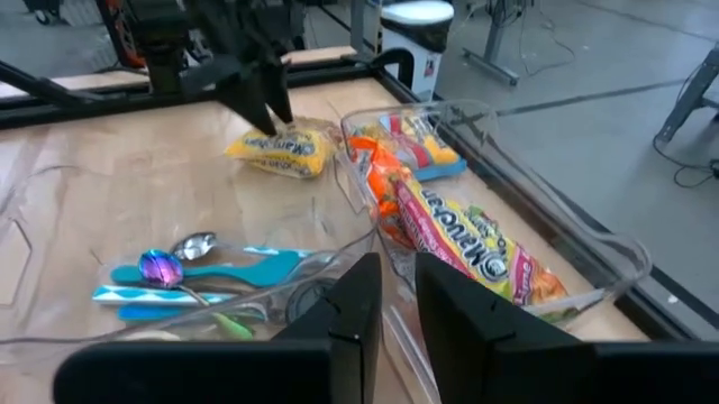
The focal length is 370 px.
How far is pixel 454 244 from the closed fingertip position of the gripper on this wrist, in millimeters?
142

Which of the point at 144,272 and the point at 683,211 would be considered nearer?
the point at 144,272

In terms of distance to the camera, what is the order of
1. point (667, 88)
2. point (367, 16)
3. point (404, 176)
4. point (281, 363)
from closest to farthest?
point (281, 363) < point (404, 176) < point (367, 16) < point (667, 88)

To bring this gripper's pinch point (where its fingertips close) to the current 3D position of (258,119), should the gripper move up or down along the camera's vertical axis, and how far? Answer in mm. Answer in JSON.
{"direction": "up", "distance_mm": 111}

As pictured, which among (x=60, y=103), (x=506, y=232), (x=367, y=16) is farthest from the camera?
(x=367, y=16)

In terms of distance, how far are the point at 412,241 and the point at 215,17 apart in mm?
301

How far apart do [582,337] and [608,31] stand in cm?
453.8

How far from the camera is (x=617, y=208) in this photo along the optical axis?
5.522 ft

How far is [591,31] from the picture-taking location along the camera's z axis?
3.696 meters

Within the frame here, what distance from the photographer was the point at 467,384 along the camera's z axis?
0.067 m

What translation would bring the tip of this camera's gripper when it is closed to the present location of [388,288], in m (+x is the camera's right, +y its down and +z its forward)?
(0.013, 0.058, 0.212)

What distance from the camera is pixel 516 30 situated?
138.34 inches

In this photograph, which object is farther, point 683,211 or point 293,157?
point 683,211

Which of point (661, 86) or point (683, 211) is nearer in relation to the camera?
point (683, 211)

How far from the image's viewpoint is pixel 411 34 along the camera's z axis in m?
1.950

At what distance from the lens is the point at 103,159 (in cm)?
47.4

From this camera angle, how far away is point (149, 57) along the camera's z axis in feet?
1.790

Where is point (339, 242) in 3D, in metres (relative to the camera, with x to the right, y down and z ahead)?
(-0.022, 0.043, 0.379)

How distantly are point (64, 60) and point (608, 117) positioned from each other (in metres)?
3.560

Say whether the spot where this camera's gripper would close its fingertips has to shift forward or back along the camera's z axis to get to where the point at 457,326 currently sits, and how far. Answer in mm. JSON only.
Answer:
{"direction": "back", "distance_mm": 38}

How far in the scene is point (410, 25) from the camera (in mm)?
1912

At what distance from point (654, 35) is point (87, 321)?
4926 mm

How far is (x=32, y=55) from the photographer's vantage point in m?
2.414

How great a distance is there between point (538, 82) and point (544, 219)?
275.9 cm

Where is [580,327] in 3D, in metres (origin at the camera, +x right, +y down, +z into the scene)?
(0.189, 0.108, 0.312)

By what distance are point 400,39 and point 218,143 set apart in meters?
1.758

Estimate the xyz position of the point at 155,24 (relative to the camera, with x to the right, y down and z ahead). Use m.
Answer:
(-0.296, -0.256, 0.517)
